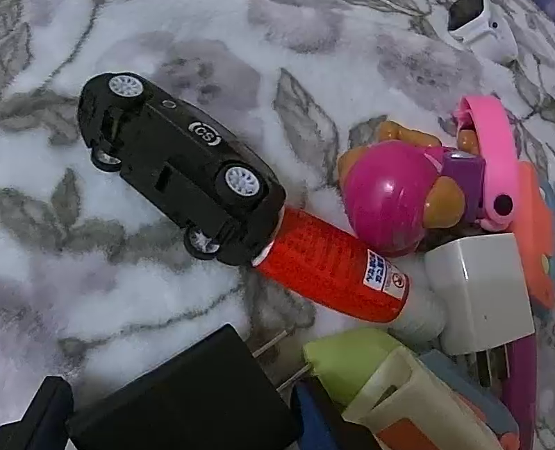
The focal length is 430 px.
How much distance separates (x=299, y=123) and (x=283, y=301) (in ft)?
0.24

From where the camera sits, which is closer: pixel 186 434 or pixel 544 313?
pixel 186 434

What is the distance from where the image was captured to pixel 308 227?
0.435 feet

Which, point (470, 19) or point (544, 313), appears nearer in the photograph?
point (544, 313)

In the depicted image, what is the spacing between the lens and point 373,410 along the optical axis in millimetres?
105

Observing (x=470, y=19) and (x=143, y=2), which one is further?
(x=470, y=19)

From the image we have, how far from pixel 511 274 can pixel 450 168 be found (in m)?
0.05

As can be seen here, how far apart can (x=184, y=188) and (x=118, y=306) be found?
0.04 m

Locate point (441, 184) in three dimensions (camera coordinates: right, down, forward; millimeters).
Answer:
(57, -15, 139)

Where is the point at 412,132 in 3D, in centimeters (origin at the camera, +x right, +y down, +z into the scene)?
(5.9, -4.0, 17.5)

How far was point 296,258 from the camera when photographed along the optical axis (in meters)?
0.13

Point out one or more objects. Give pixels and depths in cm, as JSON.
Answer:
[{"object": "black charger", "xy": [187, 437], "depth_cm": 8.8}]

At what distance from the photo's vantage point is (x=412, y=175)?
0.445 ft

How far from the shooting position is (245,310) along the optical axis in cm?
13.7

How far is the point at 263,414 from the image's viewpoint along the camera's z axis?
3.79 inches

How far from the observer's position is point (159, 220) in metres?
0.14

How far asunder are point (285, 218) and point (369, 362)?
0.05 m

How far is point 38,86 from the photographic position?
13.8 centimetres
